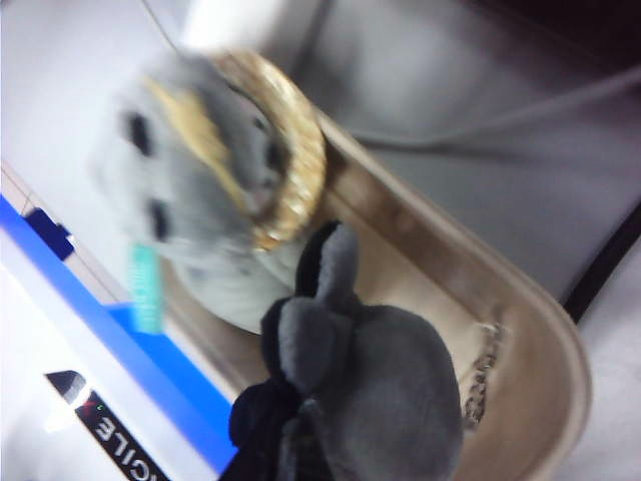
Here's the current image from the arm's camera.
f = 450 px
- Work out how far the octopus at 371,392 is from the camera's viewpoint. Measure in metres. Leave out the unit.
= 0.109
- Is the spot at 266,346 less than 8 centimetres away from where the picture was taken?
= no
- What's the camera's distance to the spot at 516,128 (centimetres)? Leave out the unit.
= 17.9
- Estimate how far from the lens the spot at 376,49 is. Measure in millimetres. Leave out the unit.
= 201
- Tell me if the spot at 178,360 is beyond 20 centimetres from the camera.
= yes
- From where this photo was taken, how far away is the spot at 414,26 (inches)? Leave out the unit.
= 7.6
